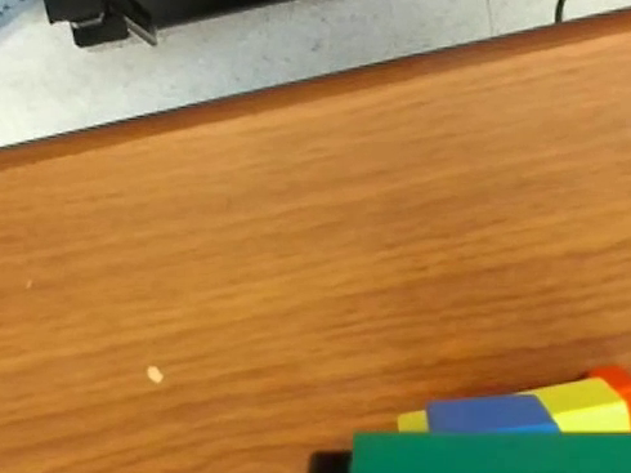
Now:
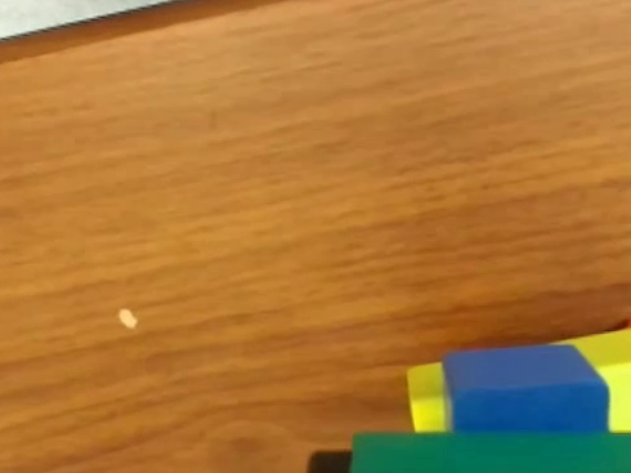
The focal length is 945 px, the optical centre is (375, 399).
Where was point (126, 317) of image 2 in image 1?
[154, 373]
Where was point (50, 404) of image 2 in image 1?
[86, 449]
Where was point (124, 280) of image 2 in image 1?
[151, 341]
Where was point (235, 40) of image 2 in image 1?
[248, 139]
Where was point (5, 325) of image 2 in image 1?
[48, 381]
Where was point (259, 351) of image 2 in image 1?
[269, 401]
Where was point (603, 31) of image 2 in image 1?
[559, 128]
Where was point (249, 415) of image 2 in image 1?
[260, 457]
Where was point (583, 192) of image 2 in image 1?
[547, 262]
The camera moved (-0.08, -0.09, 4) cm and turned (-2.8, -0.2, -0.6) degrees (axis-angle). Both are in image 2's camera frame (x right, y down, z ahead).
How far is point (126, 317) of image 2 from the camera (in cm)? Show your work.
Match in image 1: (154, 373)
Lens distortion: small
Corrected for the turn = (154, 373) rotated by (2.8, 0.2, 0.6) degrees = (157, 324)
Disparity in x = 157 − 126 = 31 px
Pixels from centre = 157 − 375 = -218 px
Depth = (focal length × move right − pixels from centre × move ahead) / disparity = (945 × (-0.08) − (-218) × 4) / 31 = (-75.6 − (-872)) / 31 = 796.4 / 31 = 25.7 cm
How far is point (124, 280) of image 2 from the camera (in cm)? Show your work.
Match in image 1: (151, 341)
Lens distortion: small
Corrected for the turn = (151, 341) rotated by (2.8, 0.2, 0.6) degrees = (154, 292)
Disparity in x = 154 − 124 = 30 px
Pixels from centre = 154 − 375 = -221 px
Depth = (focal length × move right − pixels from centre × move ahead) / disparity = (945 × (-0.08) − (-221) × 4) / 30 = (-75.6 − (-884)) / 30 = 808.4 / 30 = 26.9 cm
